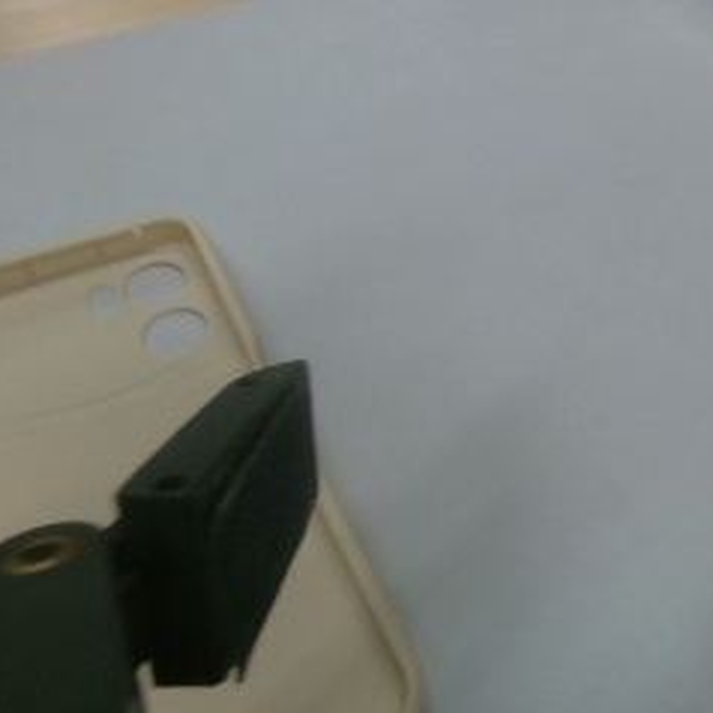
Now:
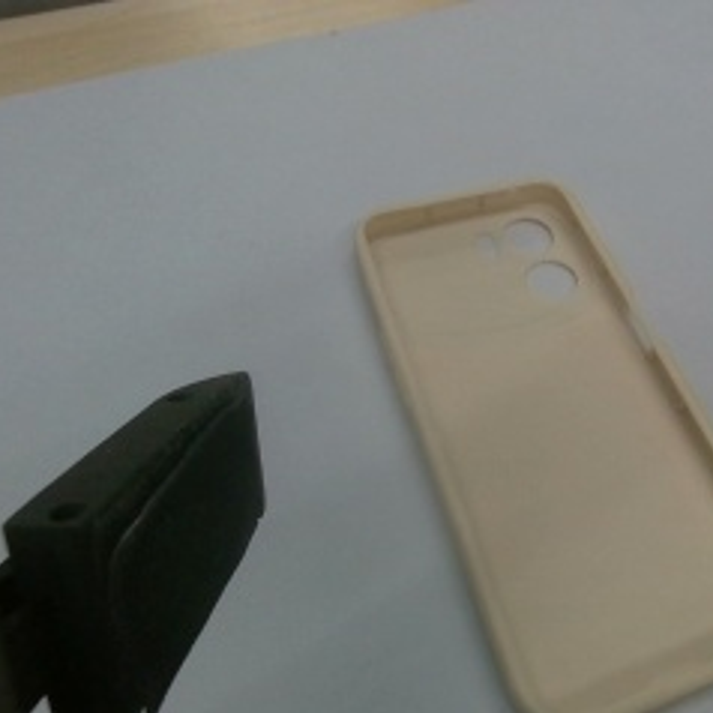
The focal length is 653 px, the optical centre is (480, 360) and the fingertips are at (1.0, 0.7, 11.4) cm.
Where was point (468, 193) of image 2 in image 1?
[72, 242]
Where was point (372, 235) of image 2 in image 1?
out of view
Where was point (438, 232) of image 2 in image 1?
[41, 292]
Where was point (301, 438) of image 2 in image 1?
out of view
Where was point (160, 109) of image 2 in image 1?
out of view
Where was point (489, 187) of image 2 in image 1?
[102, 231]
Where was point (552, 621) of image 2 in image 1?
out of view
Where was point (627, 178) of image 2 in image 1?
[285, 201]
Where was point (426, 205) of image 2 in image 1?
[13, 263]
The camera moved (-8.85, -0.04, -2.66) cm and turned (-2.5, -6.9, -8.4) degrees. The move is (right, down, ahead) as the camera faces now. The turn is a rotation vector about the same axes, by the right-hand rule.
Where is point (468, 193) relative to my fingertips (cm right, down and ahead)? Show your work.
Same point in image 1: (72, 242)
Lens distortion: small
Without the rotation = (72, 242) rotated by (2.5, 6.9, 8.4) degrees = (192, 171)
Parallax in x = 192 - 468 = -276 px
Pixels from centre = 192 - 480 = -288 px
Depth = (focal length × move right - pixels from centre × move ahead) / parallax = (653 × (-8.85) - (-288) × (-2.66)) / (-276) = (-5779.05 - 766.08) / (-276) = -6545.13 / (-276) = 23.7 cm
Right of the camera = (x - centre x) × depth / focal length = (468 - 480) × 23.7 / 653 = -0.4 cm
Down from the camera = (y - centre y) × depth / focal length = (193 - 360) × 23.7 / 653 = -6.1 cm
Offset = (right, down, depth) - fingertips = (-0.4, -6.1, 23.7) - (1.0, 0.7, 11.4) = (-1.4, -6.8, 12.3) cm
Would the fingertips close on that exact spot? no
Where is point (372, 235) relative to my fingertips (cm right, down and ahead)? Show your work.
Same point in image 1: out of view, so can't triangulate
Estimated depth ≈ 22.8 cm
Right of the camera = (x - centre x) × depth / focal length = (372 - 480) × 22.8 / 653 = -3.8 cm
Down from the camera = (y - centre y) × depth / focal length = (235 - 360) × 22.8 / 653 = -4.4 cm
Offset = (right, down, depth) - fingertips = (-3.8, -4.4, 22.8) - (1.0, 0.7, 11.4) = (-4.8, -5.1, 11.4) cm
Would the fingertips close on that exact spot? no
